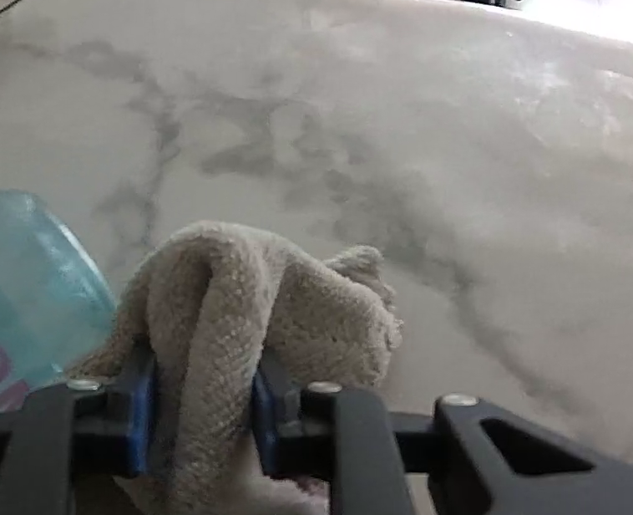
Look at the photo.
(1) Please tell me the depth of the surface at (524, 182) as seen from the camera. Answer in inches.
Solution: 10.1 in.
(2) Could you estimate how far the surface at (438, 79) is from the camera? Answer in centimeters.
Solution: 31.3 cm.
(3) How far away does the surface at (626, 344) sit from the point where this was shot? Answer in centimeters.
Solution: 19.9 cm.
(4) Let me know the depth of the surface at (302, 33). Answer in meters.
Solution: 0.354 m.
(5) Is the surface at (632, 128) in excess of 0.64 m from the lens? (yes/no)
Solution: No.
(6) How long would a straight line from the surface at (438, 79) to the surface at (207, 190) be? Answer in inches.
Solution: 5.5 in.
